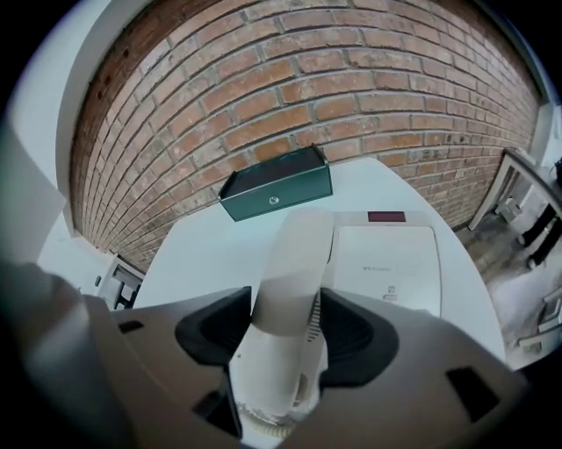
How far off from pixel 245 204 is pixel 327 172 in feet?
0.62

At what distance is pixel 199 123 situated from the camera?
271mm

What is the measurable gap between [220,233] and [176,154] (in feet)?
0.99

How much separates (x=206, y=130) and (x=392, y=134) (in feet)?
1.74

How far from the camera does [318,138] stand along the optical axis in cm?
31.7

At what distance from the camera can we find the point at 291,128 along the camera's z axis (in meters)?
0.30

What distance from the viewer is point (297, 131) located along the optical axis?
0.30 metres

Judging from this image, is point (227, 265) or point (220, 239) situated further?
point (220, 239)

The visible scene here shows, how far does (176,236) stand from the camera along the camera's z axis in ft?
1.38

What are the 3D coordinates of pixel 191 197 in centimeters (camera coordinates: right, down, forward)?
(-34.9, -10.1, 44.3)

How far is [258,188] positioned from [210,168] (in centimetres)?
22.8

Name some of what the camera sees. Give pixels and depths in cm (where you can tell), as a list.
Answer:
- white telephone handset [290,288]
- box [277,195]: 27.9 cm

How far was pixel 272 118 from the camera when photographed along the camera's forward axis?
0.28m

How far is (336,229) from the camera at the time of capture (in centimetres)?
13.3

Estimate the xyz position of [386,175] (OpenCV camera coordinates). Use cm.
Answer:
(24.9, -11.7, 26.3)

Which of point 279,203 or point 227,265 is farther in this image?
point 279,203

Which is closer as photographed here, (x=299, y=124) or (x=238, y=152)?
(x=299, y=124)

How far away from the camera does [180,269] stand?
0.951 feet
